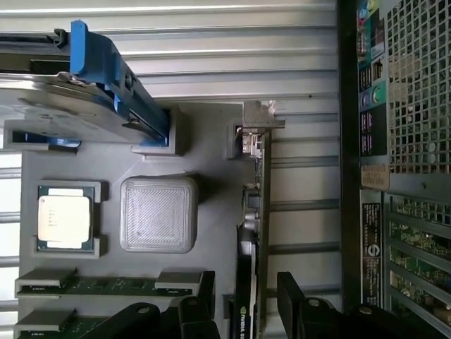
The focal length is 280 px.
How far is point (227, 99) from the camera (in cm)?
24.9
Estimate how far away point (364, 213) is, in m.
0.234
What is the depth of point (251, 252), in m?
0.173
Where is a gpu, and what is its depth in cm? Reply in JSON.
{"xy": [255, 212], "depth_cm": 17.8}
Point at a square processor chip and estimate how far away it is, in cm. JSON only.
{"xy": [65, 217], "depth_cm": 22.7}
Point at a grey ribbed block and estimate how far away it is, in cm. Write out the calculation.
Pixel: (157, 215)
Endpoints: (158, 253), (159, 176)
Span in the image = sqrt((159 - 158)^2 + (253 - 176)^2) = 77 px
True span ≈ 2.9 cm
Depth = focal length * true span / span in the image = 280 * 2.9 / 77 = 10.5 cm
